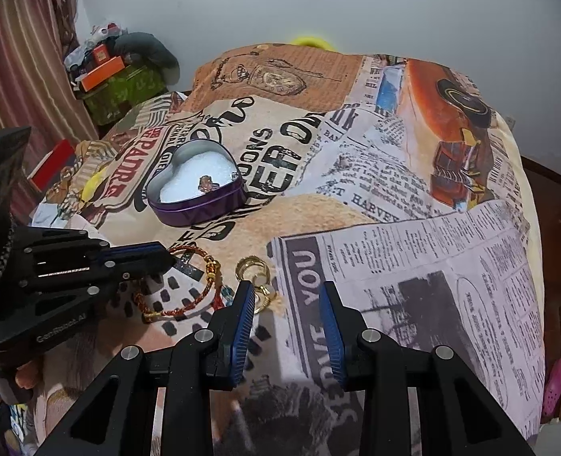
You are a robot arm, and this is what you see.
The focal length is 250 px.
Prompt: Compare the depth of the surface at 306,219 and the surface at 178,179; which is closer to the camera?
1) the surface at 178,179 2) the surface at 306,219
Response: 2)

Prompt: Quick one: the surface at 97,175 or the newsprint-patterned bed seen at 431,252, which is farther out from the camera?
1) the surface at 97,175 2) the newsprint-patterned bed seen at 431,252
Response: 1)

Prompt: Tell me by how much the surface at 132,197 is farther from the camera than the surface at 404,344.
1) 18cm 2) 12cm
Response: 2)

Prompt: Please compute the straight-line distance between the newsprint-patterned bed seen at 431,252 and the surface at 236,179.
1) 19cm 2) 39cm 3) 14cm 4) 27cm
Response: 1)

Prompt: Give me the depth of the surface at 236,179.
1) 23cm 2) 7cm 3) 13cm
Response: 1)

Prompt: How far is the surface at 442,356 from me, looking through this camera?
1) 6cm 2) 9cm
Response: 1)

Prompt: Please give distance of the surface at 442,356 from the surface at 178,179.
1) 27cm 2) 56cm
Response: 1)

